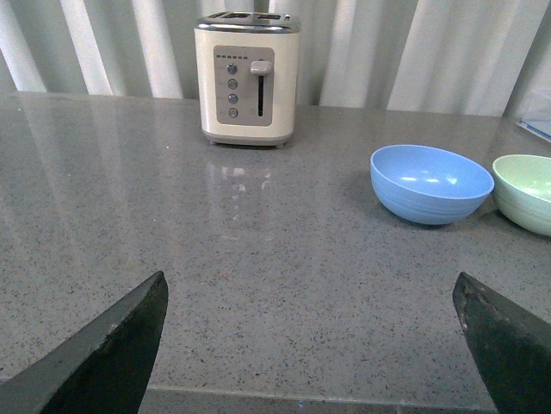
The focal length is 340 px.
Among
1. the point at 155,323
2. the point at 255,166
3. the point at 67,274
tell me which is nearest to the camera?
the point at 155,323

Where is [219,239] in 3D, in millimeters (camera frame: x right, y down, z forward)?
(-57, 28, 356)

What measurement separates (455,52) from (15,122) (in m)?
0.895

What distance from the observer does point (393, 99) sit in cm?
77.4

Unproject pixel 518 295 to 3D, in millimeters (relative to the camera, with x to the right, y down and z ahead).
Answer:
(216, 74, 302)

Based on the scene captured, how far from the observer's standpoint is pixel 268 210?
1.343 feet

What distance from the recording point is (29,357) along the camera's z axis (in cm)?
23.5

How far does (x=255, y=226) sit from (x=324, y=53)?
0.523 metres

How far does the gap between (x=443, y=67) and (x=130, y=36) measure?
68.9 centimetres

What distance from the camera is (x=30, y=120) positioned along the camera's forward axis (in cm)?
66.3

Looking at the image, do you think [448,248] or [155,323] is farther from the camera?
[448,248]

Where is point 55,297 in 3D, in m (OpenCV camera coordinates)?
(-0.182, 0.070, 0.281)

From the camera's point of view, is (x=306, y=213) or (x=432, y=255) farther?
(x=306, y=213)

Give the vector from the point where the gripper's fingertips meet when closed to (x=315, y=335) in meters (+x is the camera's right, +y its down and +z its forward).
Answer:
(0.022, 0.071, 0.157)

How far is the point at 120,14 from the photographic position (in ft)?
2.382

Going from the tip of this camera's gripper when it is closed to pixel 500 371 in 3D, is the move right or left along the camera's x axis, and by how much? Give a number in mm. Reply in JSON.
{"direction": "right", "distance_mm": 46}

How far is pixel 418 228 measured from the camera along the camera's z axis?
1.262ft

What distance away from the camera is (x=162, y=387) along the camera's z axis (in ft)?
0.725

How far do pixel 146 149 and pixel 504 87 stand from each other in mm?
764

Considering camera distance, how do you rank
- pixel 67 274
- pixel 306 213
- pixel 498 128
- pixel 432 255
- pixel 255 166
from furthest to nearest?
1. pixel 498 128
2. pixel 255 166
3. pixel 306 213
4. pixel 432 255
5. pixel 67 274

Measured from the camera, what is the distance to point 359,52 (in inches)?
28.50

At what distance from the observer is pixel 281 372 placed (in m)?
0.232

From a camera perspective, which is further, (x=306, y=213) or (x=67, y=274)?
(x=306, y=213)

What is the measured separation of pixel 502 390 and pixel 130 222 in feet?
1.200

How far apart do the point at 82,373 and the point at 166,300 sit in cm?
3.9

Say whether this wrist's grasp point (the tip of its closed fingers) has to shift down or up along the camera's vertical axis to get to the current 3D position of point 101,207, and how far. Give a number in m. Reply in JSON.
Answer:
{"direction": "up", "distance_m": 0.027}

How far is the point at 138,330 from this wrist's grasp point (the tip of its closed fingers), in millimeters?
47
